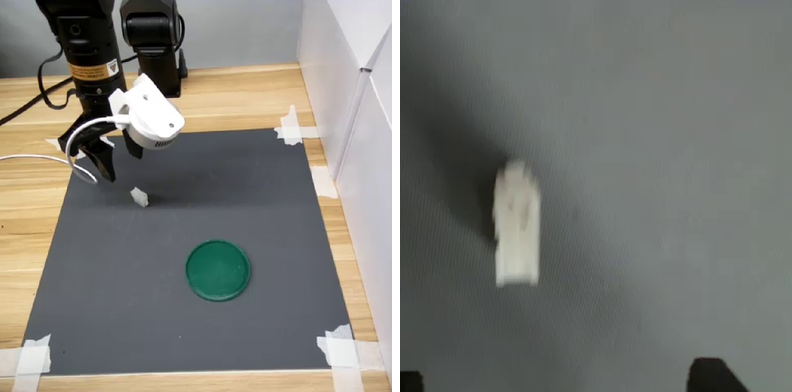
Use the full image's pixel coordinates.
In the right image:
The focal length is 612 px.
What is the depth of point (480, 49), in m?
0.169
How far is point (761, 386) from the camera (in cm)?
22.3
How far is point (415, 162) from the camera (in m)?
0.182
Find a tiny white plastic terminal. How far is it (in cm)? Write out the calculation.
Location: (516, 224)
Edge pixels: (494, 223), (540, 223)
Apparent size = 540 - 494 = 46 px
Real size ≈ 1.3 cm
Distance from the camera = focal length × real size / apparent size = 612 × 1.3 / 46 = 17.3 cm
